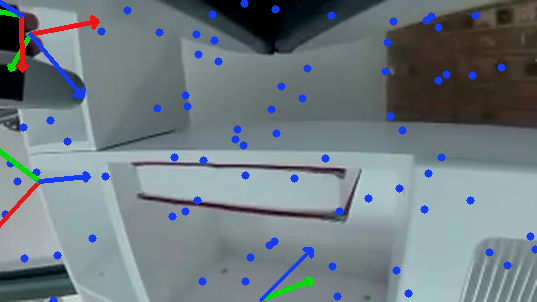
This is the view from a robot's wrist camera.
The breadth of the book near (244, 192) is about 2.1 in.
